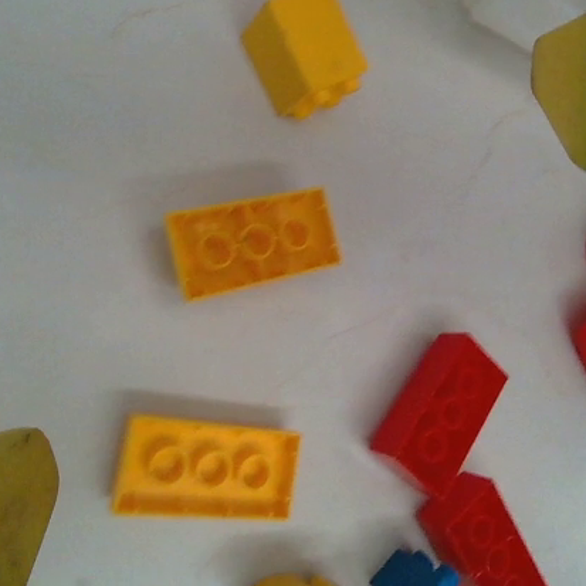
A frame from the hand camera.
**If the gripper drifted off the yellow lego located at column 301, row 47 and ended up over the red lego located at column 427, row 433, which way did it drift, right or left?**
right

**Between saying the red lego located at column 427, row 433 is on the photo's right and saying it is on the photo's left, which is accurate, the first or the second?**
the first

